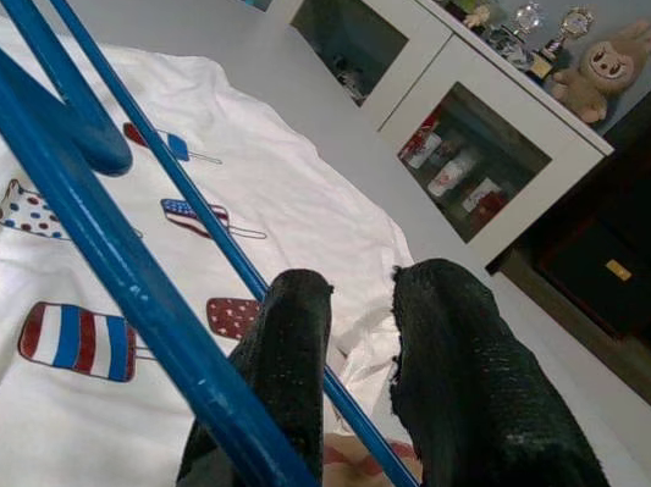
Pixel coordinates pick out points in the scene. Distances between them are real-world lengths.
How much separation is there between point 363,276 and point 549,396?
1.179ft

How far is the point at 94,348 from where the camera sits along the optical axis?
8.87 inches

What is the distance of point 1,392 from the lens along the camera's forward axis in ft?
0.614

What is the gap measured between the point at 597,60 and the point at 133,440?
1.303 meters

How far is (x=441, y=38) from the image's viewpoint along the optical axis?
3.247ft

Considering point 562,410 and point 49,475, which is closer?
point 562,410

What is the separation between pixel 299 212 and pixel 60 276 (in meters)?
0.228

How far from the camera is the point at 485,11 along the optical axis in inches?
47.34

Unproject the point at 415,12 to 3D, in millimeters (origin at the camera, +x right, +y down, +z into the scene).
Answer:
(185, -472, 992)

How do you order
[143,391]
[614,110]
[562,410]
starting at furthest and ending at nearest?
1. [614,110]
2. [143,391]
3. [562,410]

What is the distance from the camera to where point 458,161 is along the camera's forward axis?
1099 mm

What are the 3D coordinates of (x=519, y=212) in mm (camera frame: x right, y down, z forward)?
(410, -64, 1035)

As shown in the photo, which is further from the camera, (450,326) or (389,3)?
(389,3)

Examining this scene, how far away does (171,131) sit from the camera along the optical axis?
0.406 metres

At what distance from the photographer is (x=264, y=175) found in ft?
1.467

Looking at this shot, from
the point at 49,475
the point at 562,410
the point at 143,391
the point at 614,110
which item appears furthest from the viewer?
the point at 614,110

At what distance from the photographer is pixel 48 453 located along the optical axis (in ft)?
0.600

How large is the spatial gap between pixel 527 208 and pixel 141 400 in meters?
0.960

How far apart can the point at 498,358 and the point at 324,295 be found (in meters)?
0.039

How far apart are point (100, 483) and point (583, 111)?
4.253ft

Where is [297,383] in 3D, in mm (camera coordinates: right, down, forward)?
(-4, 19, 66)

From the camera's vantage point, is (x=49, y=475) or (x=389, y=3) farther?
(x=389, y=3)

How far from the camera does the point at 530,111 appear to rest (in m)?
0.969
